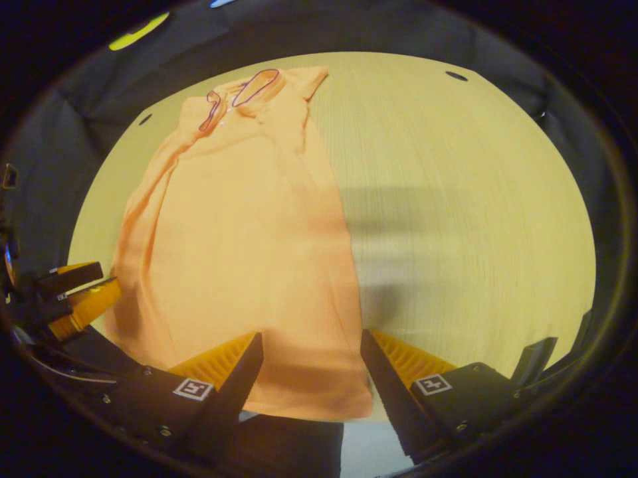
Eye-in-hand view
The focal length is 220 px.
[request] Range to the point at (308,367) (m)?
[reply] Approximately 0.127 meters.
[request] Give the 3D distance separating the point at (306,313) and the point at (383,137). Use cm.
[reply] Somewhere around 19.6 centimeters.
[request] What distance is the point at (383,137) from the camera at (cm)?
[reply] Approximately 18.7 centimeters.
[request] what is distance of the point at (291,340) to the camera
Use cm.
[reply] About 13.6 centimeters from the camera.
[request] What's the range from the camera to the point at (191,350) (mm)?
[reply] Somewhere near 142 millimeters.
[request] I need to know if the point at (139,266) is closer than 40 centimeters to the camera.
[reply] Yes.
